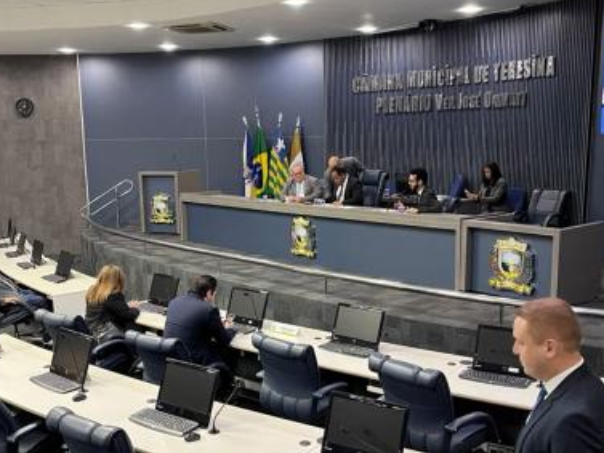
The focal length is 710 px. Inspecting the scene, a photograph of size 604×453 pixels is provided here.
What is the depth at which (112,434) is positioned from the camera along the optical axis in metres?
3.36

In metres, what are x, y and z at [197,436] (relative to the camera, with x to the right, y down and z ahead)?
(-0.58, 1.16, 3.85)

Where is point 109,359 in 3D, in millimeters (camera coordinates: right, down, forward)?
(-1620, 1121, 5913)

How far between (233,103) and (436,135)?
14.8ft

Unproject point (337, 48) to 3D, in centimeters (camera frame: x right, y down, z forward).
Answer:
(63, -315, 1288)

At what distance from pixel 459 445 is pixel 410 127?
8301mm

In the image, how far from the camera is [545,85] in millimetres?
10100

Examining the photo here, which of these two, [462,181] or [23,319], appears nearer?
[23,319]

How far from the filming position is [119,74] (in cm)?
1480

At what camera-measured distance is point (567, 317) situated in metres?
2.17

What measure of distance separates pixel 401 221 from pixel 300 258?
187cm

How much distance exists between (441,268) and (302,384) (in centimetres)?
334

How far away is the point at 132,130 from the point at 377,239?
26.5 ft

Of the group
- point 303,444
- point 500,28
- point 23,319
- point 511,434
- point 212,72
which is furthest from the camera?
point 212,72

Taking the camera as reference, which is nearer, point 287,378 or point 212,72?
point 287,378

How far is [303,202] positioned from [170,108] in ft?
19.6

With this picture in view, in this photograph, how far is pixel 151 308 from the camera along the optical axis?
23.5 feet

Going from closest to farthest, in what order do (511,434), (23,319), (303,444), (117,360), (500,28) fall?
1. (303,444)
2. (511,434)
3. (117,360)
4. (23,319)
5. (500,28)

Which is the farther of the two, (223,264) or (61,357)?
(223,264)

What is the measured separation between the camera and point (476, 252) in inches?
294

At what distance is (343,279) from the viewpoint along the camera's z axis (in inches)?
278

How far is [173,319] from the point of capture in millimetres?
5533

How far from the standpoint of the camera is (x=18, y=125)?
48.5ft
